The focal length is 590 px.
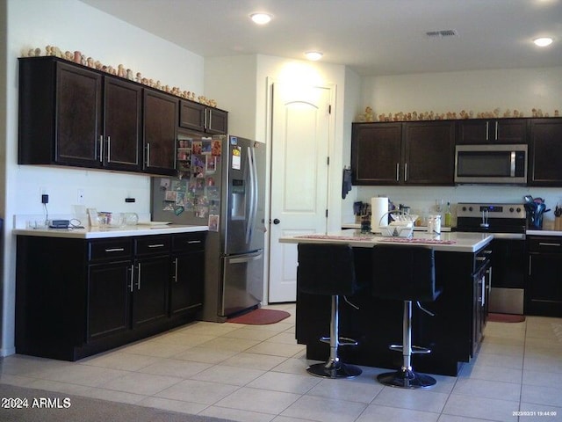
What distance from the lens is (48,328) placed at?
4141mm

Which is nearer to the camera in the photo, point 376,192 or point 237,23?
point 237,23

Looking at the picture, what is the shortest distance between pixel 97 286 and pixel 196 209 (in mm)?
1626

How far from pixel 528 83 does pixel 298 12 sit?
10.7ft

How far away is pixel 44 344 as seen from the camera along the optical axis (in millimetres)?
4164

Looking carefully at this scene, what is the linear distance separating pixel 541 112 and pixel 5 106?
17.8 ft

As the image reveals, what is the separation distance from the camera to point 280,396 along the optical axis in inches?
136

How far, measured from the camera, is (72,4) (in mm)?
4711

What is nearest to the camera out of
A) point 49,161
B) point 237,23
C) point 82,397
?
point 82,397

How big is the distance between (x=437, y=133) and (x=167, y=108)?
3164 millimetres

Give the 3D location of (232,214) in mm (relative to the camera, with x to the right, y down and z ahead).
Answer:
(-466, 29, 5598)

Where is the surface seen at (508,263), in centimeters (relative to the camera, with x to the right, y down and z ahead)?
(242, 55, 621)

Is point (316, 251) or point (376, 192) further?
point (376, 192)

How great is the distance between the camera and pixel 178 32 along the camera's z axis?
5.64 metres

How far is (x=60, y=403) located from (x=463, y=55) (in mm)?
5133

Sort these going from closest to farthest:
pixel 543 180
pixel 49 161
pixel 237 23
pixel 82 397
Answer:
pixel 82 397 → pixel 49 161 → pixel 237 23 → pixel 543 180

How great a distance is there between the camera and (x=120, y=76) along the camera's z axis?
4812mm

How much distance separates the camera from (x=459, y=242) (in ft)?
13.0

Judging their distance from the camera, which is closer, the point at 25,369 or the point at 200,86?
the point at 25,369

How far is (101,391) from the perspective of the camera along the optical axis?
3.48 metres

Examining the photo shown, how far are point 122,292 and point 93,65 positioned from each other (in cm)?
179

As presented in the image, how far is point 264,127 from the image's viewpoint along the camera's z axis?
6.46 meters

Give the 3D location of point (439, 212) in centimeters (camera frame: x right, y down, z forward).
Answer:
(190, 2, 701)
